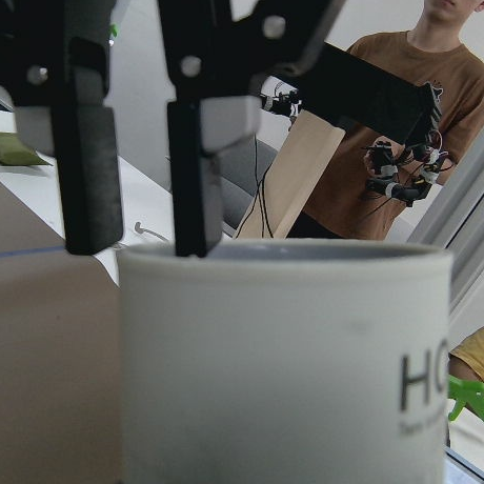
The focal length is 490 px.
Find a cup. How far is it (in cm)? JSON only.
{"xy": [284, 362], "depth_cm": 11.3}
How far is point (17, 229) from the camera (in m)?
0.644
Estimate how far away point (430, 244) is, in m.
0.420
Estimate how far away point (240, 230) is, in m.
1.220
